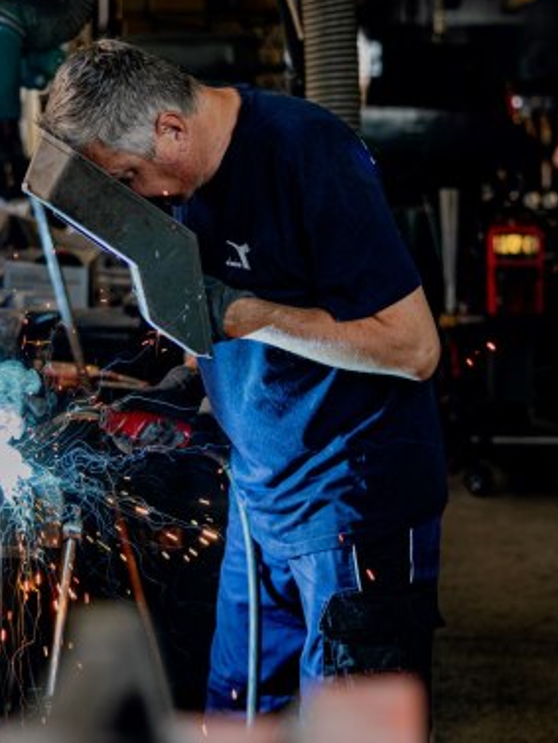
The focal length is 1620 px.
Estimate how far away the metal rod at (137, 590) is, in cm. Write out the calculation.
Edge pixels: (115, 506), (161, 675)
True span: about 36.6 cm
Apparent span = sqrt((161 - 115)^2 + (675 - 506)^2) = 175 px
Distance = focal length * true span / apparent span = 1620 * 36.6 / 175 = 338.8 cm
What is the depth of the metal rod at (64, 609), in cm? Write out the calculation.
Edge pixels: (73, 522), (51, 696)
True span: about 31.3 cm
Apparent span = sqrt((73 - 51)^2 + (696 - 522)^2) = 175 px
Distance = focal length * true span / apparent span = 1620 * 31.3 / 175 = 289.7 cm
